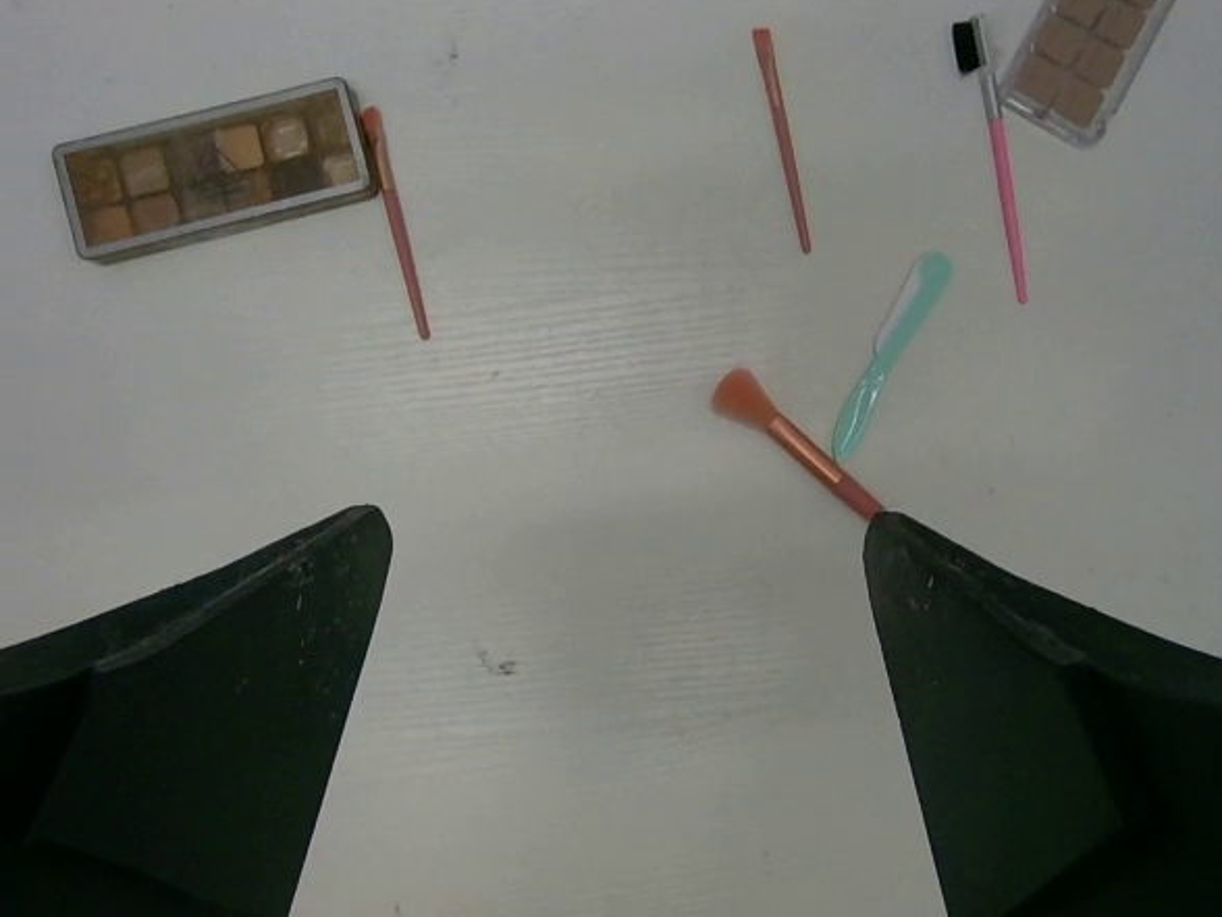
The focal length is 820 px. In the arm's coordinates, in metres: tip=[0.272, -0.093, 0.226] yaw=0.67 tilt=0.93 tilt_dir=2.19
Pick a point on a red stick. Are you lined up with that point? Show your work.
Red stick: pixel (763, 44)
Going straight down, the gripper lands at: (612, 492)
Offset right in the image ≈ 0.067 m
Offset up in the image ≈ 0.202 m
Image right, in the arm's axes = (cos(yaw), sin(yaw)) = (cos(0.67), sin(0.67)) = (0.784, 0.621)
Image up, in the arm's axes = (-sin(yaw), cos(yaw)) = (-0.621, 0.784)
Move = offset right * image right + offset up * image up = 0.067 * (0.784, 0.621) + 0.202 * (-0.621, 0.784) = (-0.073, 0.200) m
New position = tip + move = (0.272, -0.093) + (-0.073, 0.200) = (0.199, 0.107) m
Distance to move = sqrt((-0.073)^2 + 0.200^2) = 0.213 m
Lined up (within 0.02 m)? 0.213 >= 0.02, so no
